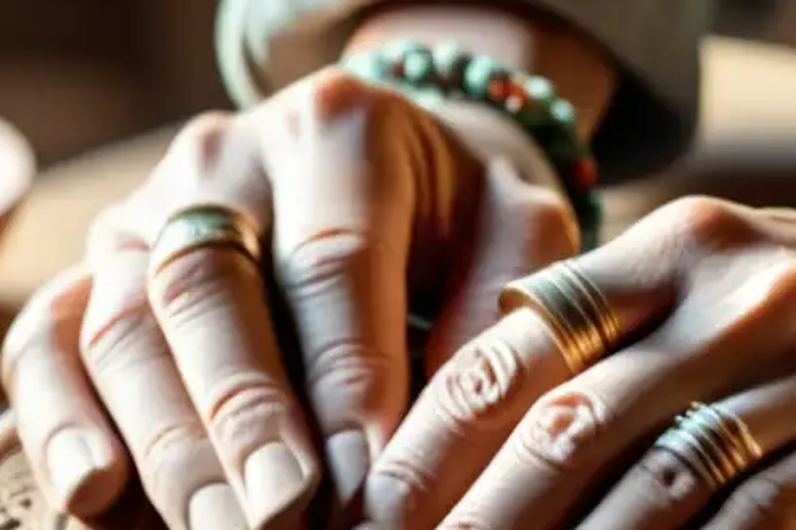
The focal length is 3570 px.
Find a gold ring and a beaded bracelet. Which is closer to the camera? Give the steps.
Gold ring: at (568, 312), depth: about 79.2 cm
Beaded bracelet: at (502, 95), depth: about 93.8 cm
Depths: 79.2 < 93.8
Answer: gold ring
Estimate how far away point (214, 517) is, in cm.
78.8
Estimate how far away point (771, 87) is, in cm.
118.3
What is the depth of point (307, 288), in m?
0.833
